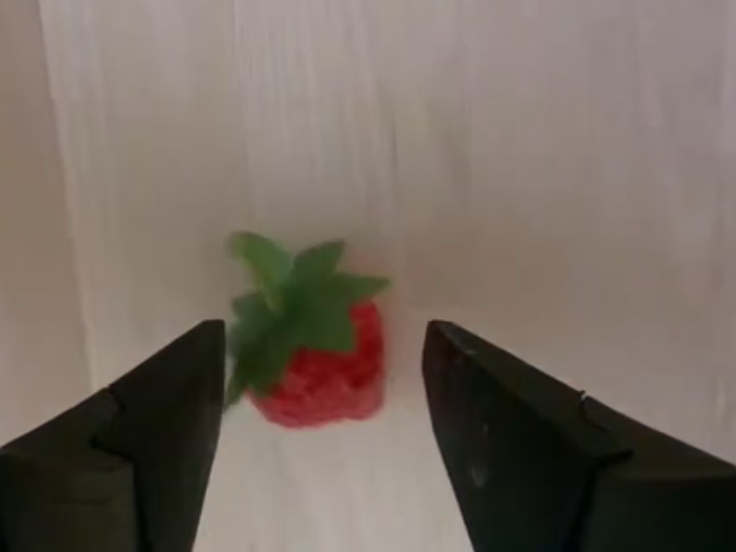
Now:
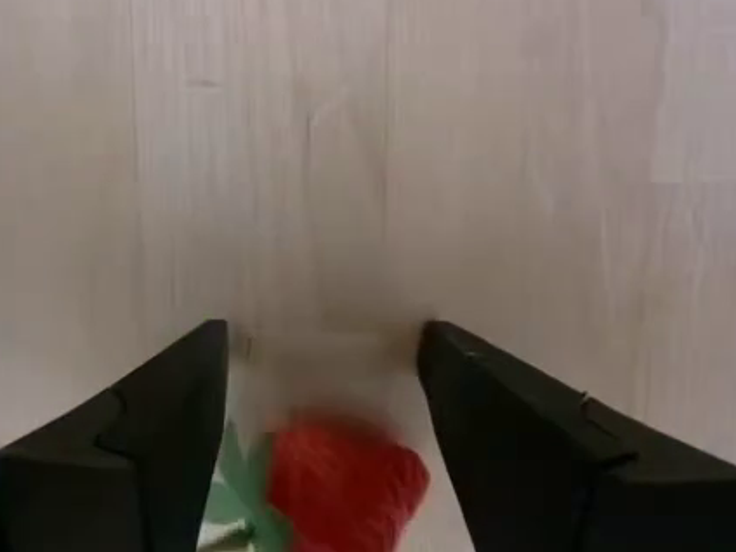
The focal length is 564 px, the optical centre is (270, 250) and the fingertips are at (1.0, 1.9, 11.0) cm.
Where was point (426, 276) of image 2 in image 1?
[499, 257]
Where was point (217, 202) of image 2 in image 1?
[318, 205]
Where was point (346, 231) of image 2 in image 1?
[429, 221]
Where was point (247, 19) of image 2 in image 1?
[334, 42]
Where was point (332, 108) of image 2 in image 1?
[413, 115]
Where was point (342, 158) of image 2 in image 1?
[426, 158]
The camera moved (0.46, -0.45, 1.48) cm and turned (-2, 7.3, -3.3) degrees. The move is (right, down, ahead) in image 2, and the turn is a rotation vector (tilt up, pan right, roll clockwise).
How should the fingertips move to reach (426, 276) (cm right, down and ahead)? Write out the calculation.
Same point in image 1: (499, 257)
Lens distortion: small
Without the rotation = (499, 257) rotated by (2, -7.3, 3.3) degrees = (419, 248)
Disparity in y = 248 - 276 = -28 px
Pixels from centre = 248 - 250 = -2 px
Depth = (focal length * move down - pixels from centre * move ahead) / disparity = (564 * (-0.45) - (-2) * 1.48) / (-28) = (-253.8 - (-2.96)) / (-28) = -250.84 / (-28) = 9.0 cm
Right of the camera = (x - centre x) * depth / focal length = (426 - 270) * 9.0 / 564 = 2.5 cm
Down from the camera = (y - centre y) * depth / focal length = (276 - 250) * 9.0 / 564 = 0.4 cm
Offset = (right, down, depth) - fingertips = (2.5, 0.4, 9.0) - (1.0, 1.9, 11.0) = (1.5, -1.5, -2.0) cm
If I closed now, would that point be between the fingertips? no
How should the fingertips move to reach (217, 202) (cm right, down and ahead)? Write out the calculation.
Same point in image 1: (318, 205)
Lens distortion: small
Without the rotation = (318, 205) rotated by (2, -7.3, 3.3) degrees = (249, 186)
Disparity in x = 249 - 217 = 32 px
Pixels from centre = 249 - 270 = -21 px
Depth = (focal length * move right - pixels from centre * move ahead) / disparity = (564 * 0.46 - (-21) * 1.48) / 32 = (259.44 - (-31.08)) / 32 = 290.52 / 32 = 9.1 cm
Right of the camera = (x - centre x) * depth / focal length = (217 - 270) * 9.1 / 564 = -0.9 cm
Down from the camera = (y - centre y) * depth / focal length = (202 - 250) * 9.1 / 564 = -0.8 cm
Offset = (right, down, depth) - fingertips = (-0.9, -0.8, 9.1) - (1.0, 1.9, 11.0) = (-1.9, -2.7, -1.9) cm
If I closed now, would that point be between the fingertips? no
